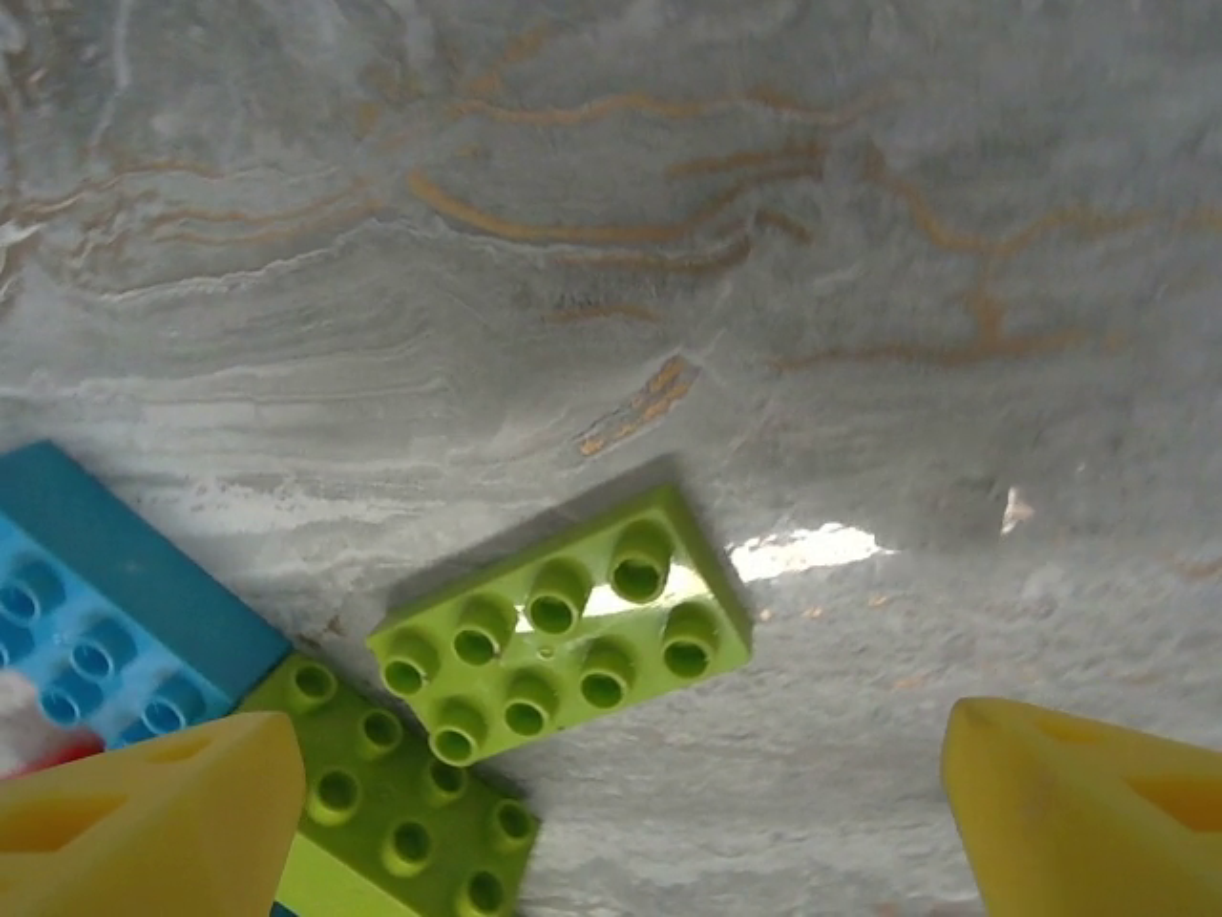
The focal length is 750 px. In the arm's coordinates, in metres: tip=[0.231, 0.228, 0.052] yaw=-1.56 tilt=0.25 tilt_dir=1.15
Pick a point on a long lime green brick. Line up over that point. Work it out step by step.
Long lime green brick: pixel (617, 612)
Where the gripper would land: (662, 618)
Offset right in the picture ~ -0.007 m
Offset up in the picture ~ 0.000 m
Picture right, in the arm's axes = (cos(yaw), sin(yaw)) = (cos(-1.56), sin(-1.56)) = (0.011, -1.000)
Picture up, in the arm's axes = (-sin(yaw), cos(yaw)) = (1.000, 0.011)
Move = offset right * picture right + offset up * picture up = -0.007 * (0.011, -1.000) + 0.000 * (1.000, 0.011) = (0.000, 0.007) m
Target = tip + move = (0.231, 0.228) + (0.000, 0.007) = (0.231, 0.235) m
Length of the move = sqrt(0.000**2 + 0.007**2) = 0.007 m
Lined up before the move (within 0.02 m)? 0.007 < 0.02, so yes
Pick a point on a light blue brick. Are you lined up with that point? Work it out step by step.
Light blue brick: pixel (138, 648)
Where the gripper would land: (662, 618)
Offset right in the picture ~ -0.093 m
Offset up in the picture ~ -0.010 m
Picture right, in the arm's axes = (cos(yaw), sin(yaw)) = (cos(-1.56), sin(-1.56)) = (0.011, -1.000)
Picture up, in the arm's axes = (-sin(yaw), cos(yaw)) = (1.000, 0.011)
Move = offset right * picture right + offset up * picture up = -0.093 * (0.011, -1.000) + (-0.010) * (1.000, 0.011) = (-0.011, 0.093) m
Target = tip + move = (0.231, 0.228) + (-0.011, 0.093) = (0.220, 0.321) m
Length of the move = sqrt((-0.011)**2 + 0.093**2) = 0.094 m
Lined up (within 0.02 m)? 0.094 >= 0.02, so no
